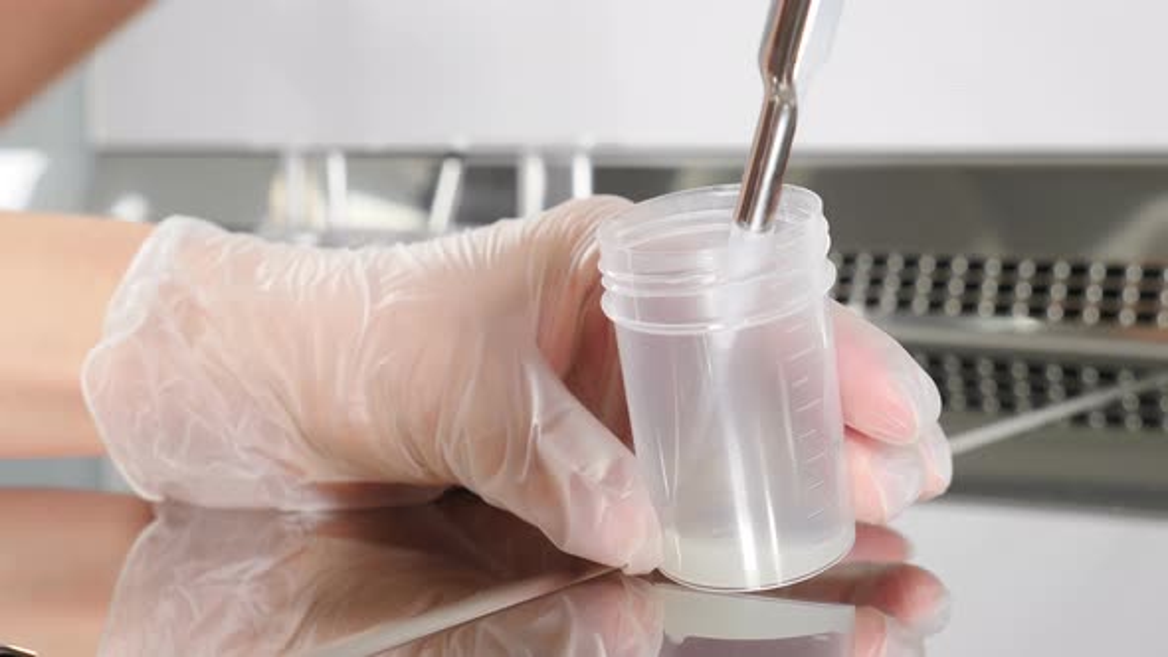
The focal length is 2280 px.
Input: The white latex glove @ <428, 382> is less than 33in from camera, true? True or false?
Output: True.
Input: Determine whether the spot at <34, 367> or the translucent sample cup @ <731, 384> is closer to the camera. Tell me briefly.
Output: The translucent sample cup @ <731, 384>, I think.
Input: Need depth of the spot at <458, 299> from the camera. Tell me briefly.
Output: It's roughly 18.9in from the lens.
